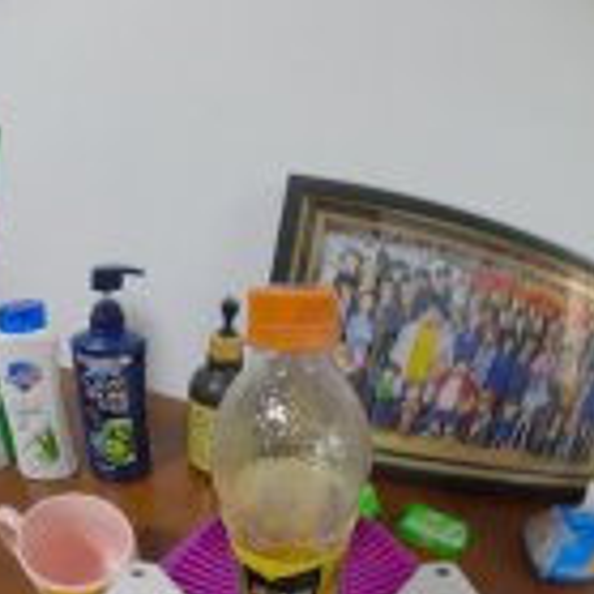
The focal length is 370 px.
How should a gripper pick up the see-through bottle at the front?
Grip it gently around its body and keep it upright, since squeezing too hard could dent it.
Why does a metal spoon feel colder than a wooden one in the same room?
Metal conducts heat away from your hand faster than wood does, so it feels colder at the same temperature.
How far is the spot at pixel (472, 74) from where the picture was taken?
41.8 centimeters
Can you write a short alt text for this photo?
Bottles, a pink cup and a framed picture stand on a brown tabletop against a plain pale wall.
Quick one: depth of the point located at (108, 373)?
31.8 centimeters
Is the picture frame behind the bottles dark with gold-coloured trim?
Yes, the frame is dark with gold-coloured lines along its inner edge.
